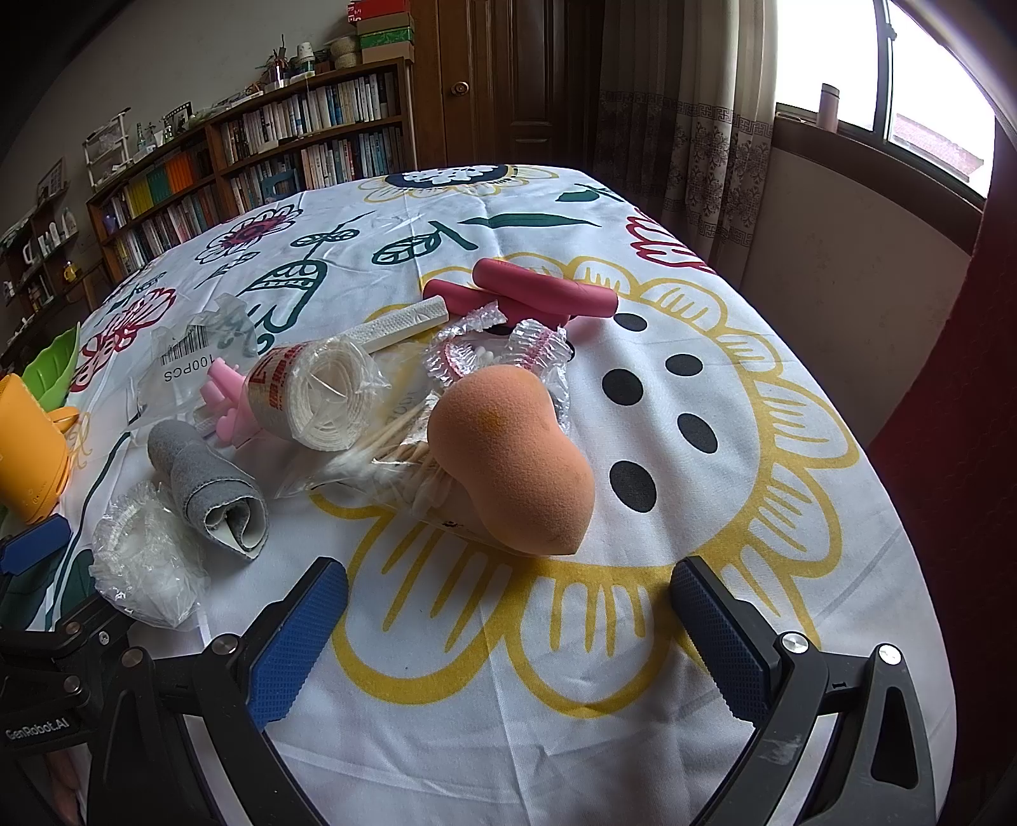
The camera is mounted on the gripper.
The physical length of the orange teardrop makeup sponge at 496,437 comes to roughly 2 in.
